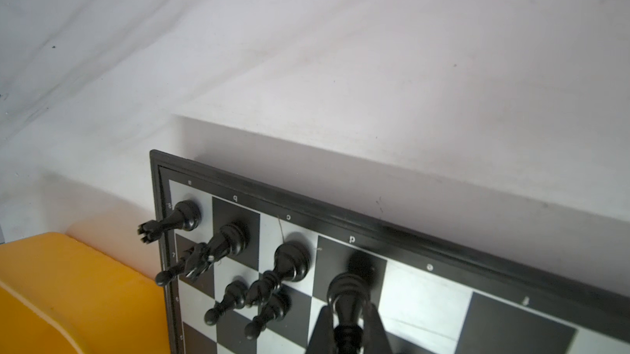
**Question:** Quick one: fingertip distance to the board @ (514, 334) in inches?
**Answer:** 2.7 in

